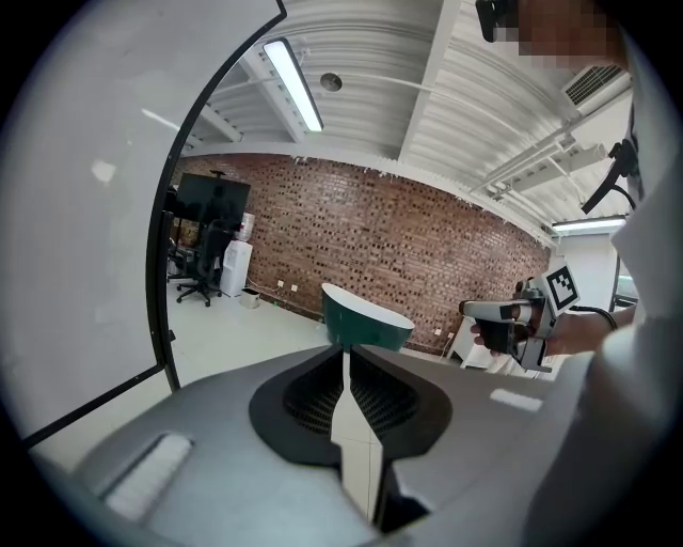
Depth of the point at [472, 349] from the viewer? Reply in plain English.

About 1.66 m from the camera.

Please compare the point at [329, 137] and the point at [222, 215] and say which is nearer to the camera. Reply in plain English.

The point at [222, 215] is closer to the camera.

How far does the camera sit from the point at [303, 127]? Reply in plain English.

About 2.08 m from the camera.

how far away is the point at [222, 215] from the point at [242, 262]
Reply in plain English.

~0.74 m

